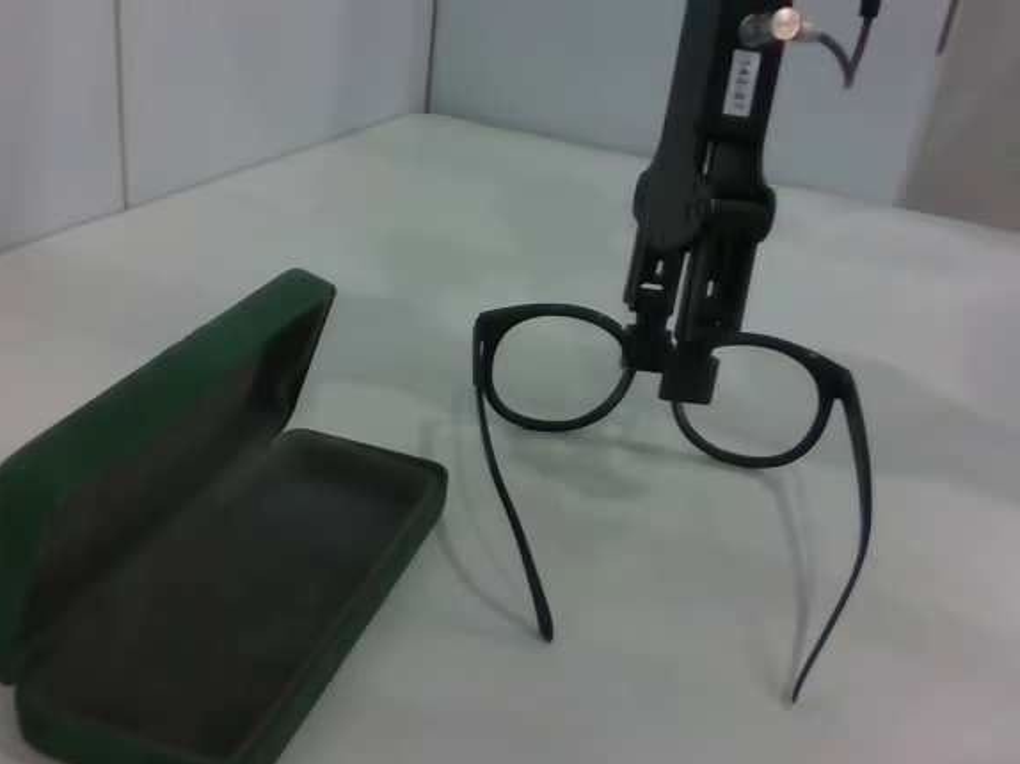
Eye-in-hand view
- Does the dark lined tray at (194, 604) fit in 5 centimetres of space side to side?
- No.
